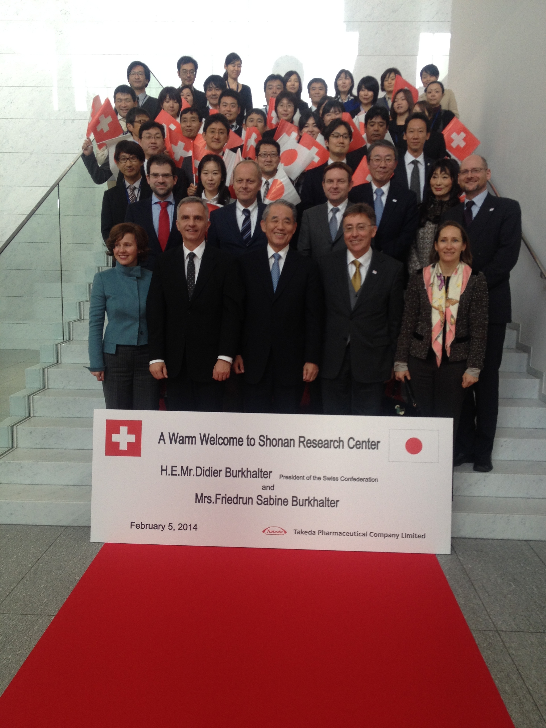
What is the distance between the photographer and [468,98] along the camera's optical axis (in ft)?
23.4

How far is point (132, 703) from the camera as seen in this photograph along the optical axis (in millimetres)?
1706

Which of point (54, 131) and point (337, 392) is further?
point (54, 131)

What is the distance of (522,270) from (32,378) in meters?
3.99

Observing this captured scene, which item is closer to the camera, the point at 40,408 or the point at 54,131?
the point at 40,408

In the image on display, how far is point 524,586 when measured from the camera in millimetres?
2678

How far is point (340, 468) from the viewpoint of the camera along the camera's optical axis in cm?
263

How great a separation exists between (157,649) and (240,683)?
34 cm

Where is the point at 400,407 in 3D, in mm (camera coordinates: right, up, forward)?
(694, -235, 3109)

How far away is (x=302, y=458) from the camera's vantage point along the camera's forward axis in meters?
2.64

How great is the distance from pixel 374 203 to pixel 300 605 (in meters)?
2.49

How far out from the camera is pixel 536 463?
358cm

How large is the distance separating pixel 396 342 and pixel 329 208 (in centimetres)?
96

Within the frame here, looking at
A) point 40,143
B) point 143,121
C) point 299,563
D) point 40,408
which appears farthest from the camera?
point 40,143

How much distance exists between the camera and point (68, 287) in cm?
470

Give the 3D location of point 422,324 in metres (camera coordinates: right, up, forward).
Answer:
(0.81, 0.22, 3.10)

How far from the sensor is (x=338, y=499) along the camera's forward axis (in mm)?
2637

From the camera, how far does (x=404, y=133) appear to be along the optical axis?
467 cm

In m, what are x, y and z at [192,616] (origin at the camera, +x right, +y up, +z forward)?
(-0.30, -0.95, 2.16)

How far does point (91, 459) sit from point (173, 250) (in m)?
1.43

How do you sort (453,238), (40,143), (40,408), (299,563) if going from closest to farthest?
(299,563) → (453,238) → (40,408) → (40,143)

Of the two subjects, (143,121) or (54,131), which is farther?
(54,131)

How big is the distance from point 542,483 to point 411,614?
160 cm
